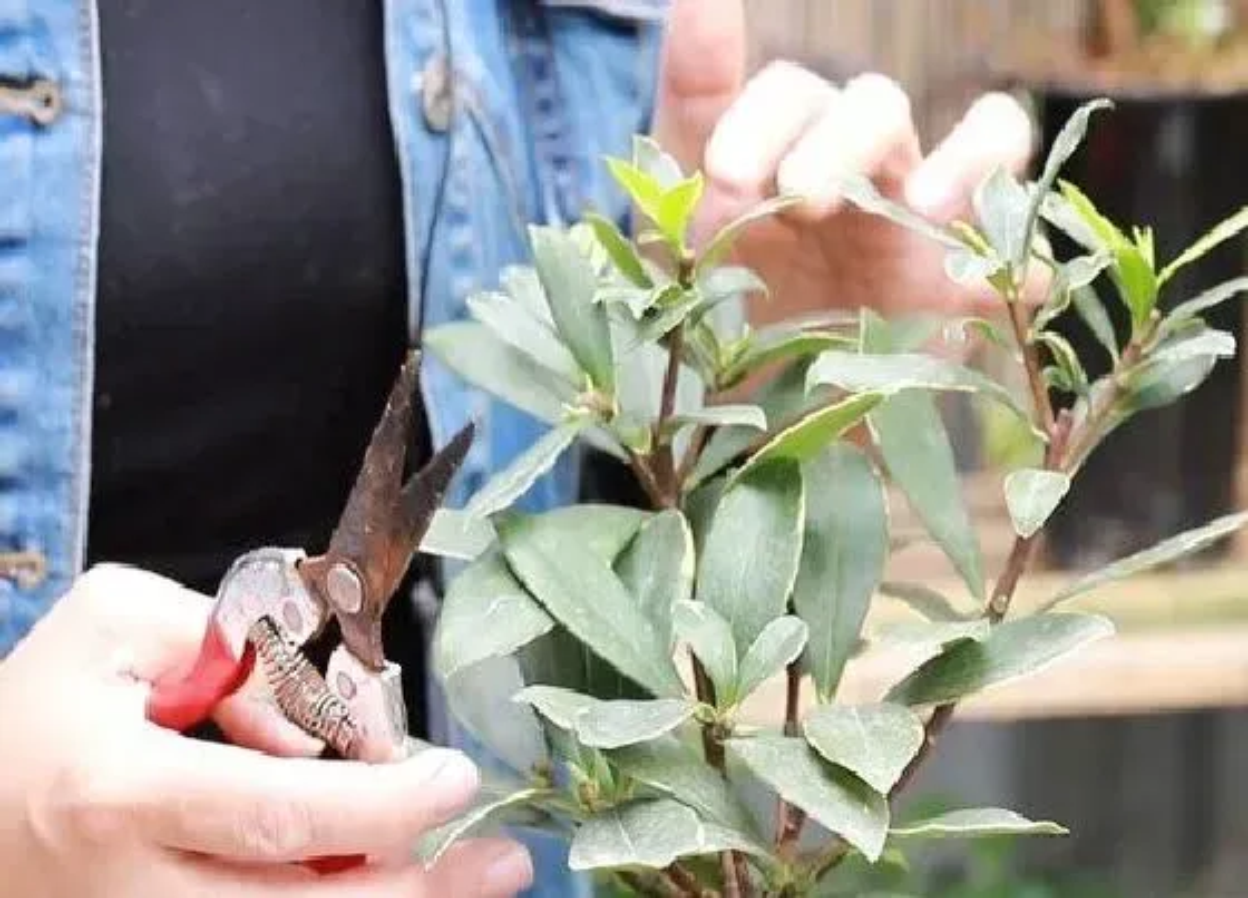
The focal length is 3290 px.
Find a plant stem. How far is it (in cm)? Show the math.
Location: (783, 807)
Endpoints: (787, 861), (794, 662)
Size in the image = √((794 − 787)² + (861 − 662)²) = 199 px
True size ≈ 4.6 cm
Distance = focal length × true size ÷ size in the image = 3290 × 4.6 ÷ 199 = 76.1 cm
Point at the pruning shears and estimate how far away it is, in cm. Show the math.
Location: (322, 593)
Endpoints: (313, 865), (415, 353)
Size in the image = √((415 − 313)² + (865 − 353)²) = 522 px
True size ≈ 12.0 cm
Distance = focal length × true size ÷ size in the image = 3290 × 12.0 ÷ 522 = 75.6 cm
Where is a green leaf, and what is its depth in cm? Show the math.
Location: (839, 558)
Endpoints: (825, 700), (850, 446)
Size in the image = √((850 − 825)² + (700 − 446)²) = 255 px
True size ≈ 6.1 cm
Distance = focal length × true size ÷ size in the image = 3290 × 6.1 ÷ 255 = 78.7 cm
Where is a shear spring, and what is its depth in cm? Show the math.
Location: (304, 689)
Endpoints: (252, 625), (353, 756)
Size in the image = √((353 − 252)² + (756 − 625)²) = 165 px
True size ≈ 3.8 cm
Distance = focal length × true size ÷ size in the image = 3290 × 3.8 ÷ 165 = 75.8 cm
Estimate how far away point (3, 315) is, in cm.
97.1
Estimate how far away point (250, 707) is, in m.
0.793
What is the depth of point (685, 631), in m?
0.741
